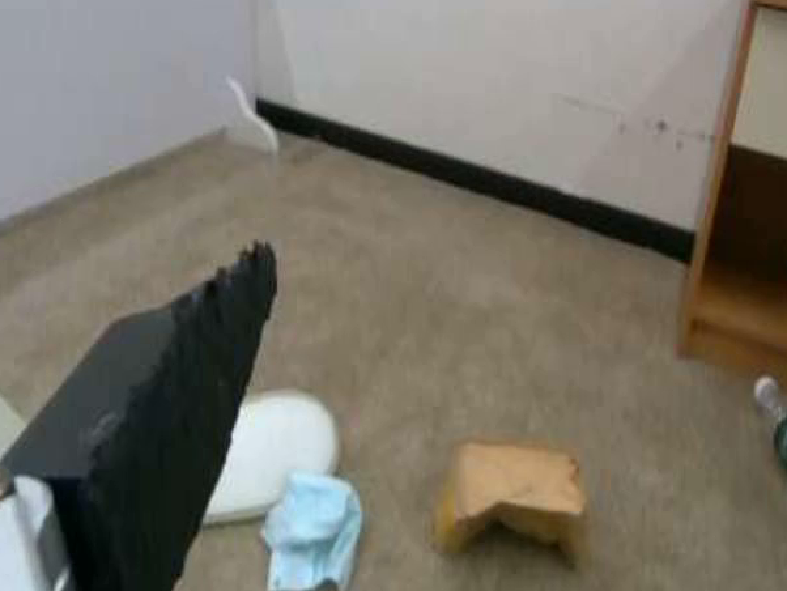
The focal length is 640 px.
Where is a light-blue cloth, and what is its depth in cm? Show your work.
Position in the image: (313, 527)
Edge pixels: (263, 532), (360, 532)
Size in pixels = 360 - 263 = 97 px
Real size: about 9.9 cm
Distance = focal length * real size / size in pixels = 640 * 9.9 / 97 = 65.3 cm
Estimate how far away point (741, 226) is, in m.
1.188
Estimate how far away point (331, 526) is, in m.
0.644
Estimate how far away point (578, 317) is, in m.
1.075
